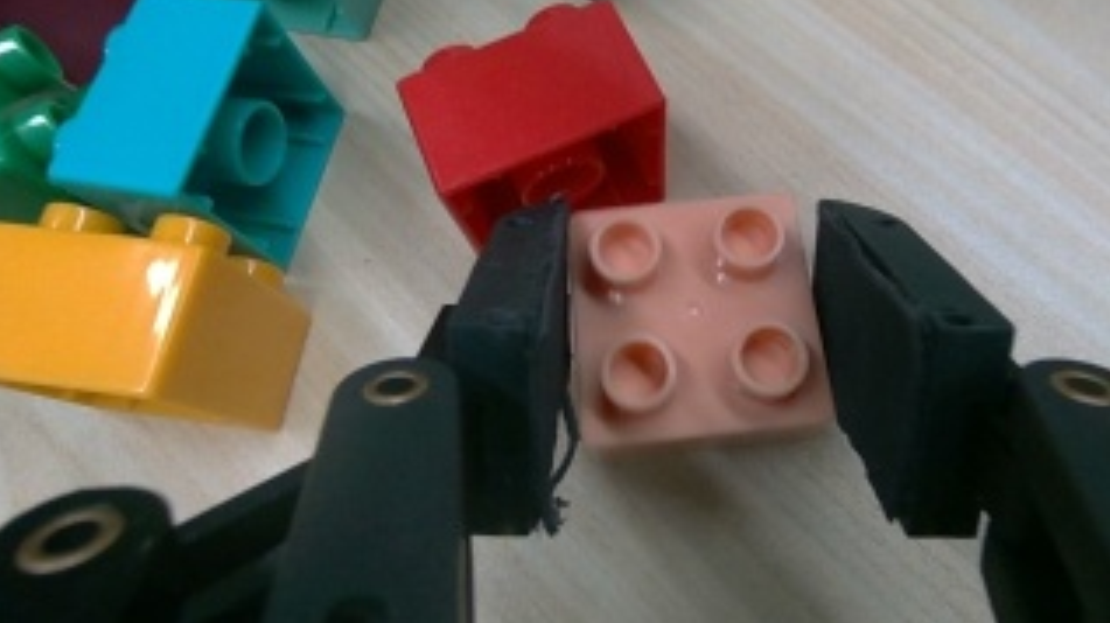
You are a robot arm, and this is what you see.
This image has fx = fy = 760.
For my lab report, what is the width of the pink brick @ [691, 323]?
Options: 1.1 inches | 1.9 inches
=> 1.1 inches
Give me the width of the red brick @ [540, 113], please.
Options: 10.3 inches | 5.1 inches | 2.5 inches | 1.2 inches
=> 1.2 inches
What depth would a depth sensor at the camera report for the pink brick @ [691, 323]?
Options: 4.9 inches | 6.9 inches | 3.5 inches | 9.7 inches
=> 3.5 inches
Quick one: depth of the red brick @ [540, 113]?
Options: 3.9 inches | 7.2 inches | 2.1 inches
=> 3.9 inches
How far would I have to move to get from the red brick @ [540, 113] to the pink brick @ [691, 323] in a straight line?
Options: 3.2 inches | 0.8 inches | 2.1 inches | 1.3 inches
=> 1.3 inches
